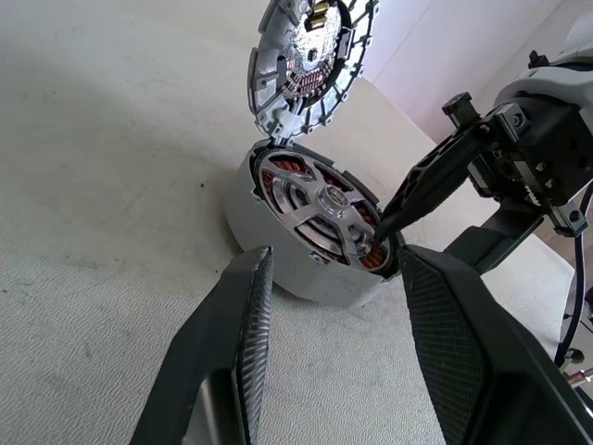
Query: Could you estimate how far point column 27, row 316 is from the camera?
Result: 4.0 inches
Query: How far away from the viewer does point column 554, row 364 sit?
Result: 2.4 inches
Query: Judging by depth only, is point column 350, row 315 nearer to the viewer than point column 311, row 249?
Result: No
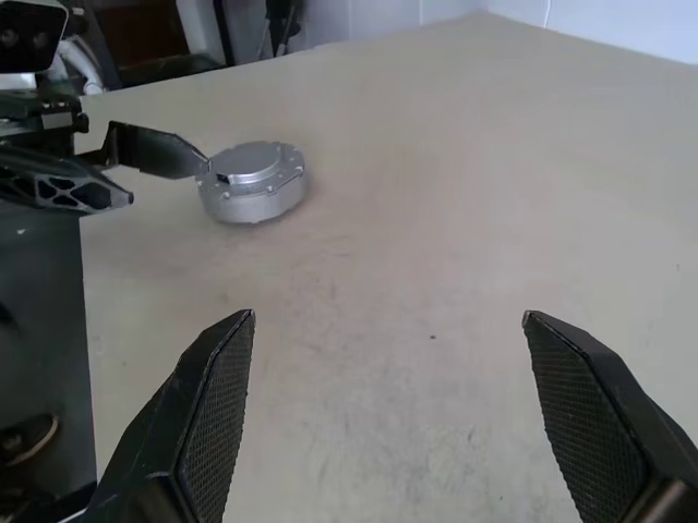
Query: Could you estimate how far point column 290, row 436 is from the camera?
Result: 8.3 inches
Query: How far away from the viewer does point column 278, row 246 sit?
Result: 13.0 inches
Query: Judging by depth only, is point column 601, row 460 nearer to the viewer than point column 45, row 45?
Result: Yes
